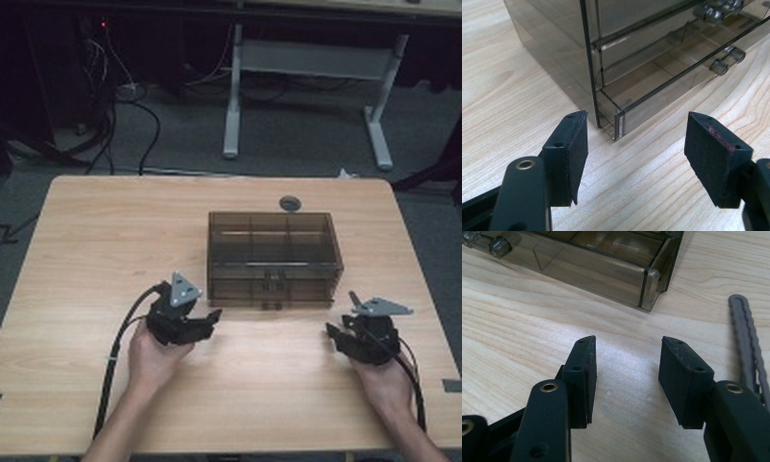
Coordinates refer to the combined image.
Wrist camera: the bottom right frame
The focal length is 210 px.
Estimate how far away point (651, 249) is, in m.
0.150
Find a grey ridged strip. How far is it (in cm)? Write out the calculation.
Position in the image: (748, 341)
Edges: (739, 358), (761, 354)
Size in the image = sqrt((761 - 739)^2 + (358 - 354)^2) = 22 px
Physical size ≈ 1.1 cm
Depth = focal length * physical size / size in the image = 210 * 1.1 / 22 = 10.5 cm
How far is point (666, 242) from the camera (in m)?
0.105
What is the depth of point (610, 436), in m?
0.097
